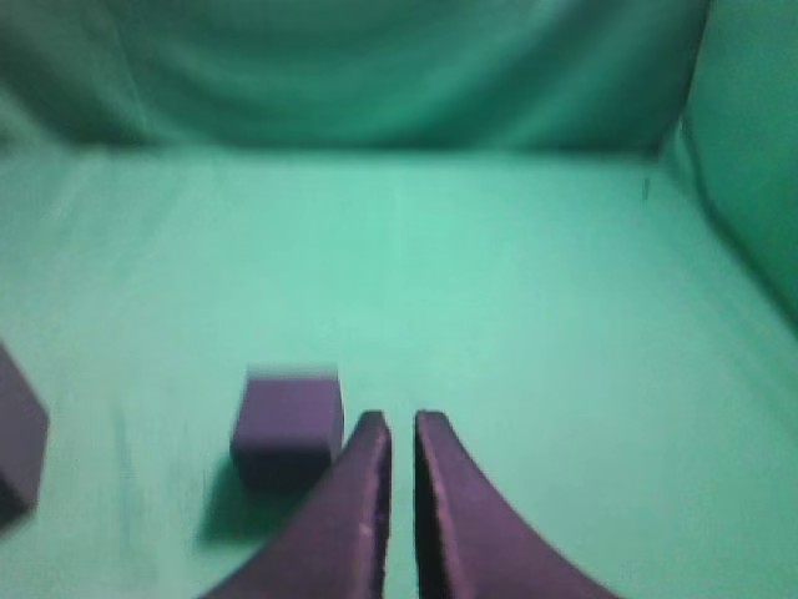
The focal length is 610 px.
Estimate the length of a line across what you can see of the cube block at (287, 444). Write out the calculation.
Physical span ≈ 7.1 cm
Edges: (285, 375), (289, 492)
Span in the image = sqrt((289 - 285)^2 + (492 - 375)^2) = 117 px
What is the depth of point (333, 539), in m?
0.074
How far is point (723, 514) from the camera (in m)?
0.351
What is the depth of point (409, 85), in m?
0.673
